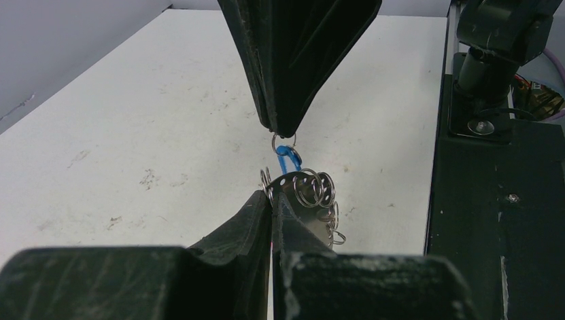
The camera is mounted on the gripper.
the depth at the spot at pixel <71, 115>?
53 cm
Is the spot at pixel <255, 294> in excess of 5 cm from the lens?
yes
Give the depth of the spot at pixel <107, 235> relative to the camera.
35 cm
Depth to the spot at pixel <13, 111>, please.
57 cm
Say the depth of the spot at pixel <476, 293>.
26 cm
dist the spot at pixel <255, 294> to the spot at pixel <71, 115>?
59 cm
